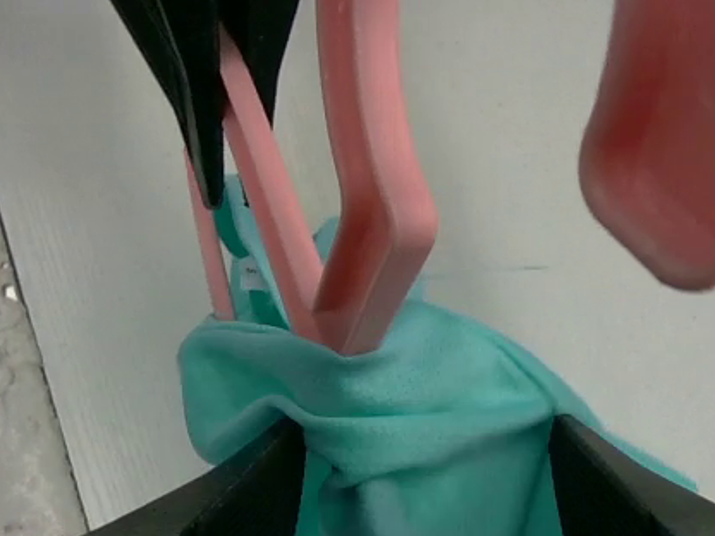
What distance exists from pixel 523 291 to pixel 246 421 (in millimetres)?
412

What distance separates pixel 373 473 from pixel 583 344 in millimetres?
436

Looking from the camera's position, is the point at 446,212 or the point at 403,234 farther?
the point at 446,212

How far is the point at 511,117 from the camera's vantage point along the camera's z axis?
54.7 cm

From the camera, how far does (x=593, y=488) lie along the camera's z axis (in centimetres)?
10.2

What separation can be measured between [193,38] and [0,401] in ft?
1.21

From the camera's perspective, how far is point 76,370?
0.46 m

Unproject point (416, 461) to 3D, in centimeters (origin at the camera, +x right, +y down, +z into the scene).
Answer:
(1.1, 3.6, 12.4)

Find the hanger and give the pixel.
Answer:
(372,162)

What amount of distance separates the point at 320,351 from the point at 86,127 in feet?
1.39

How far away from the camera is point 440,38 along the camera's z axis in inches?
21.66

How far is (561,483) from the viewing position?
0.412 feet

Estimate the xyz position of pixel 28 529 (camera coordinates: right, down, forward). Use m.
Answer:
(-0.206, 0.165, 0.434)

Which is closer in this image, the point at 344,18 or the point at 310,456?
the point at 344,18

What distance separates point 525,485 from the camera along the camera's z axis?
0.13m

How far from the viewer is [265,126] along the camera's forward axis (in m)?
0.15

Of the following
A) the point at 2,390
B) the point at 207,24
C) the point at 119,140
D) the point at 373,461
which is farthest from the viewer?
the point at 119,140

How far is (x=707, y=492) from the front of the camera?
0.51 meters
